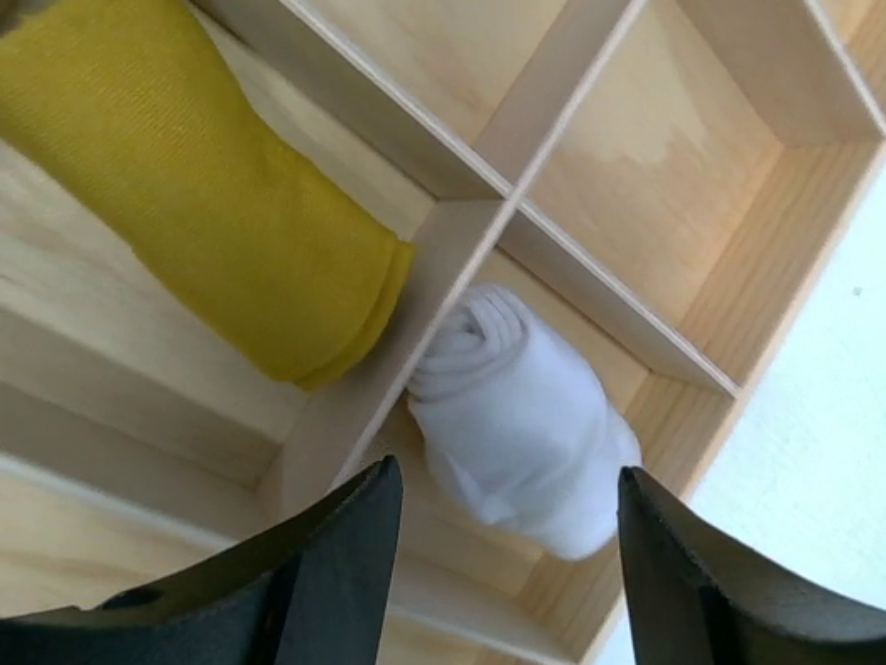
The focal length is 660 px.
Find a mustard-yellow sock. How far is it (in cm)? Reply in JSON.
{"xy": [118, 95], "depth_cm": 12.3}
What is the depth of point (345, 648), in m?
0.106
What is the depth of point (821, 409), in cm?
32.8
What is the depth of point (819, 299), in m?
0.308
